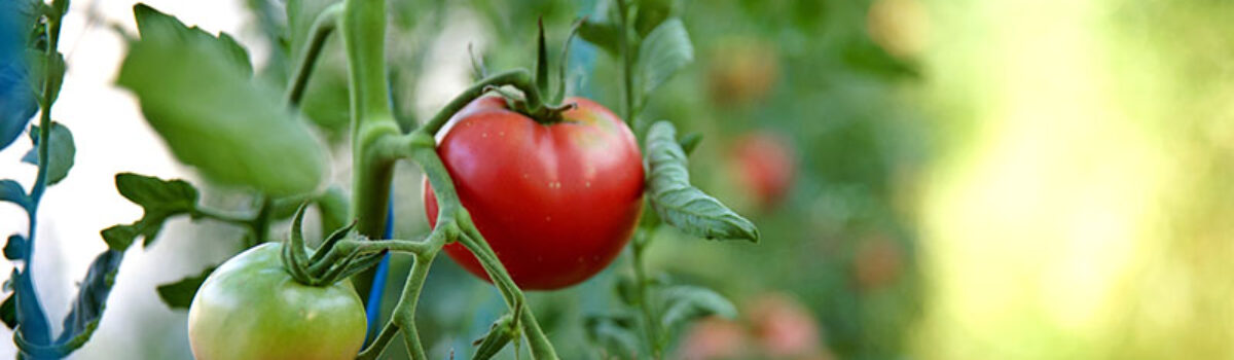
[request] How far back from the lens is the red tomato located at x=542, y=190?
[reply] It's roughly 61.2 centimeters from the lens.
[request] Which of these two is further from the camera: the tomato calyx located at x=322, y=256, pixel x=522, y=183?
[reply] Pixel x=522, y=183, it's more distant.
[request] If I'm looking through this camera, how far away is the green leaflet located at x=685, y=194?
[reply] I'd estimate 58.9 centimeters.
